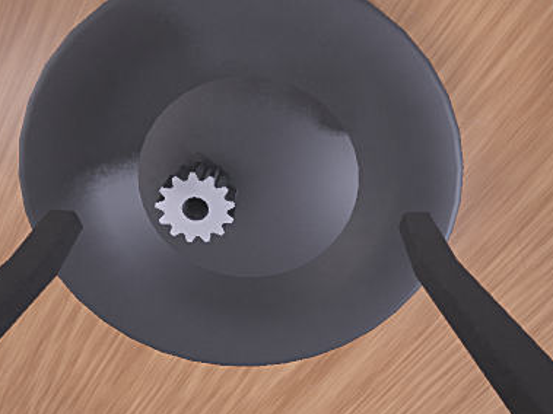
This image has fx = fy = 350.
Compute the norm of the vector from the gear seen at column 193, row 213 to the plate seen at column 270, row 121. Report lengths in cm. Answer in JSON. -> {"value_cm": 5.5}
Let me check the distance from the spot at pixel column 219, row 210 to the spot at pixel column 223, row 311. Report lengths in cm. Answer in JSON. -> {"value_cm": 6.2}
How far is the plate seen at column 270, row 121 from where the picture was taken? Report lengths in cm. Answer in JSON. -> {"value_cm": 14.9}
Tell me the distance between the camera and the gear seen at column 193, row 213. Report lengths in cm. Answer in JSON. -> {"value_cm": 16.1}
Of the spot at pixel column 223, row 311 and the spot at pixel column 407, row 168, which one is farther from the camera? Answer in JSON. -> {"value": "spot at pixel column 223, row 311"}
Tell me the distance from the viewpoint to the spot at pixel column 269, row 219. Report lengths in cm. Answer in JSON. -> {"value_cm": 17.3}
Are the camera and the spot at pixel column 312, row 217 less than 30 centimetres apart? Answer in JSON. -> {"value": true}
